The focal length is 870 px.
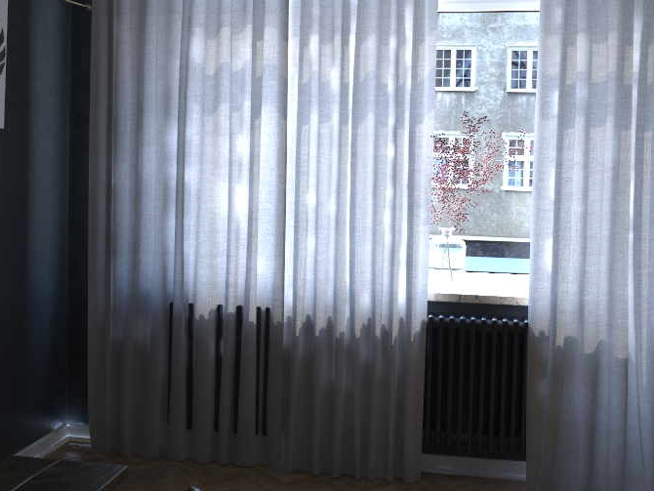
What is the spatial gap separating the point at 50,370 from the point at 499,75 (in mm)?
2579

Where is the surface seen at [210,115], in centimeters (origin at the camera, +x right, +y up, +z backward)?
(-53, 59, -393)

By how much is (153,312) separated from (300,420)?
2.76 feet

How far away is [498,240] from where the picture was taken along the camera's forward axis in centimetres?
417

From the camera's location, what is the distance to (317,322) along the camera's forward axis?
12.8 feet

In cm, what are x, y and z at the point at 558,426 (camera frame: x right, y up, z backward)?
(100, -78, -380)

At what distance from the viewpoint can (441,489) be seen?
12.6 ft

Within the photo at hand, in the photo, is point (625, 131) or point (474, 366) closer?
point (625, 131)

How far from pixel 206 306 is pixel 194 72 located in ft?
3.56

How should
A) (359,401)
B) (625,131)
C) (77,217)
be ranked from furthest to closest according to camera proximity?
(77,217), (359,401), (625,131)

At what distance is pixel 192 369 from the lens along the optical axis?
408cm

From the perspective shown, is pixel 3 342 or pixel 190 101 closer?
pixel 3 342

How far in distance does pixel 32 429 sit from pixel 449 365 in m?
1.95

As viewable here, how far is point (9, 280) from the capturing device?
3752mm

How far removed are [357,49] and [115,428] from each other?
2121 millimetres

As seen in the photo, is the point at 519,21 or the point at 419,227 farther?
the point at 519,21

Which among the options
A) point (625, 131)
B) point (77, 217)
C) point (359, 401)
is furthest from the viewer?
point (77, 217)

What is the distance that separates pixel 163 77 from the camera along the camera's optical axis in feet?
13.0

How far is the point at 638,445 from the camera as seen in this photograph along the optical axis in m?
3.74

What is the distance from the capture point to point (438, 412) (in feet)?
12.8

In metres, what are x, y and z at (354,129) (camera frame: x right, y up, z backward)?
(0.12, 0.51, -3.80)

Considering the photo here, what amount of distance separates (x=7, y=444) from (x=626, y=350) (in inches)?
106

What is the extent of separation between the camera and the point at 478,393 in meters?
3.87
